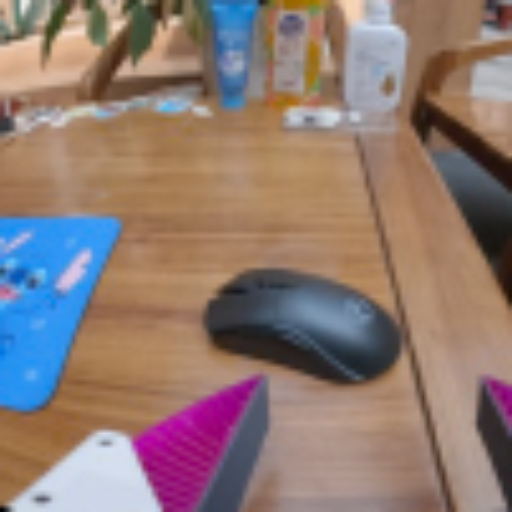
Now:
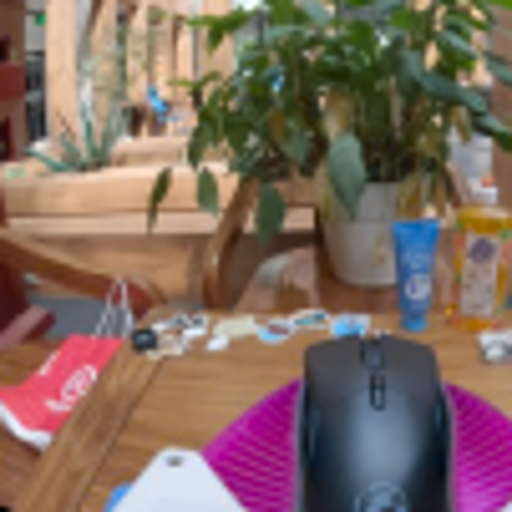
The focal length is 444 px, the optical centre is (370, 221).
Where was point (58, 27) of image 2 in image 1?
out of view
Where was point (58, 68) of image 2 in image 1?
out of view
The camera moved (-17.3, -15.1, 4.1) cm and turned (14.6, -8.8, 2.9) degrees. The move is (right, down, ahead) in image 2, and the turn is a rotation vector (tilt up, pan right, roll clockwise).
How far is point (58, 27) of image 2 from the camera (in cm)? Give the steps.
In image 1: out of view, so can't triangulate
Estimated depth ≈ 400.3 cm
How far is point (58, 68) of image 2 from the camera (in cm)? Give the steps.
In image 1: out of view, so can't triangulate
Estimated depth ≈ 416.0 cm
